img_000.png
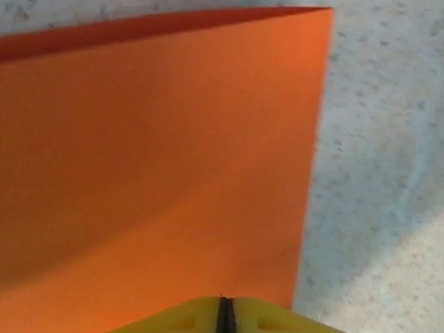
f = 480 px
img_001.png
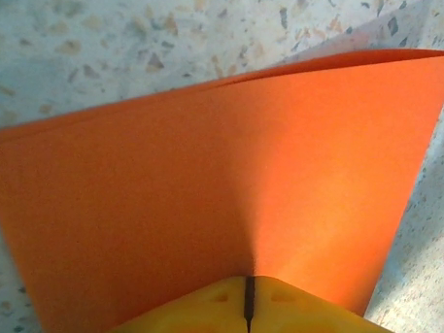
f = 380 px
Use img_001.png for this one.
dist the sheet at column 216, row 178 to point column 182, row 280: 2.3 centimeters
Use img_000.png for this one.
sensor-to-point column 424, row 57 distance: 18.7 centimeters
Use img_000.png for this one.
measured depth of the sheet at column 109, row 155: 9.4 centimeters
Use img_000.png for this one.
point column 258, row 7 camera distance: 11.9 centimeters
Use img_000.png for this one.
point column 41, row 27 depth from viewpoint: 8.7 centimeters
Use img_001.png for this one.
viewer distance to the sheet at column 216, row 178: 6.9 centimeters
